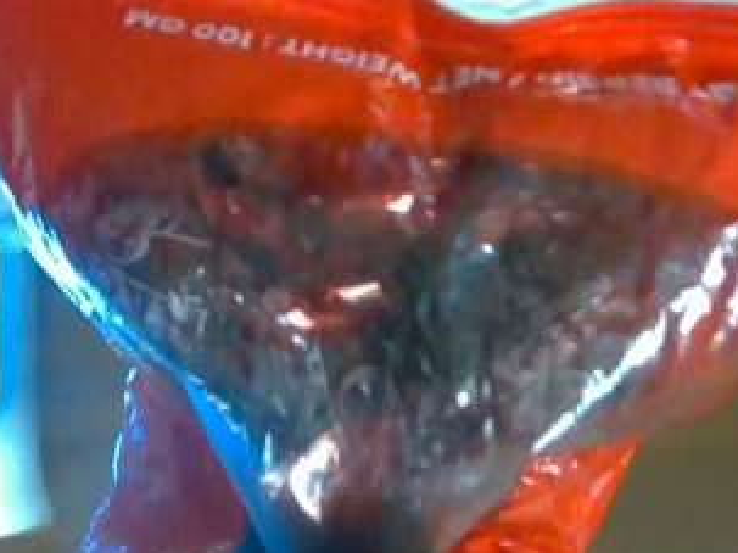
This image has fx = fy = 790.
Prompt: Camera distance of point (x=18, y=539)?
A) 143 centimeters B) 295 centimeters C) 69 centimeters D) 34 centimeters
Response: D

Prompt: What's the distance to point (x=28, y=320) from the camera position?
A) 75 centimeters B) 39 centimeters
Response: B

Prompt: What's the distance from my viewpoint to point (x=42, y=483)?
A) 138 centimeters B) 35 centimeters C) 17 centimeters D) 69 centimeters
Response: B

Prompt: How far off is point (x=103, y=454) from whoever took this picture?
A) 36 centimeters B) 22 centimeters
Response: A

